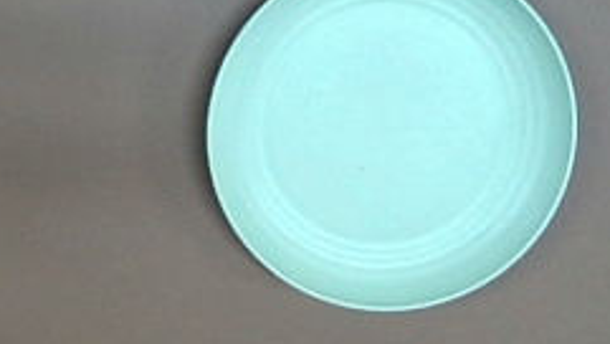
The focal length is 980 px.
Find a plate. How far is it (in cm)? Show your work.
Position in the image: (393, 102)
Edge pixels: (208, 130), (575, 130)
Size in the image = 575 - 208 = 367 px
Real size ≈ 22.4 cm
Distance from the camera = focal length × real size / size in the image = 980 × 22.4 / 367 = 59.8 cm
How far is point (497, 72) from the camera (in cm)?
60.3
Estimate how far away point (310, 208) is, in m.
0.613
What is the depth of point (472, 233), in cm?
61.1
